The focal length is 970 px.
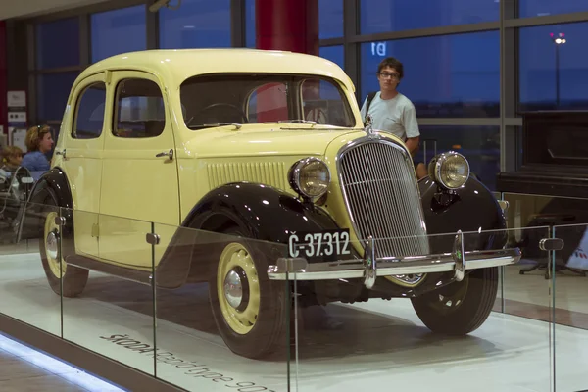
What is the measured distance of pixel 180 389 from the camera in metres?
4.08

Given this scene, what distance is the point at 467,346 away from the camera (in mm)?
4219

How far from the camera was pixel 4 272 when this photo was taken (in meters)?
6.06

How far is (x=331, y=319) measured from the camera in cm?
395

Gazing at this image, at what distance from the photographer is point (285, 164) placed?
492 centimetres

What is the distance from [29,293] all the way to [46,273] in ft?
1.29

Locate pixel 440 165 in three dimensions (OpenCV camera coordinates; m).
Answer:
(0.79, -0.17, 5.21)

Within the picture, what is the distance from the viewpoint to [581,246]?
433cm

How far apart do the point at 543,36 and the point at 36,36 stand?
1328 centimetres

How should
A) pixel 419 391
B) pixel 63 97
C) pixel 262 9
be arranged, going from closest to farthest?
pixel 419 391 → pixel 262 9 → pixel 63 97

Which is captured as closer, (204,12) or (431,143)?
(431,143)

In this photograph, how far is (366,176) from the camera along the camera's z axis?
4.78m

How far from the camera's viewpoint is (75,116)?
258 inches

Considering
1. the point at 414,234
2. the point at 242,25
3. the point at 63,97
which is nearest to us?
the point at 414,234

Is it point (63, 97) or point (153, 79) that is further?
point (63, 97)

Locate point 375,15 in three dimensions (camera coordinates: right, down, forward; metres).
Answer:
(1.02, -2.26, 12.06)

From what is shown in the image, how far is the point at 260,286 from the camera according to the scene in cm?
384

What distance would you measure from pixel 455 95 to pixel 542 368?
737cm

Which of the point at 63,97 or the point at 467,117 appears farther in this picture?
the point at 63,97

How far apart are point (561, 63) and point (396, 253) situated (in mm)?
5986

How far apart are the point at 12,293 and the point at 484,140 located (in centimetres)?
620

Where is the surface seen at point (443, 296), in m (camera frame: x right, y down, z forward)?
(0.72, 0.49, 4.68)

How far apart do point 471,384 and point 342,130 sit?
6.12 ft
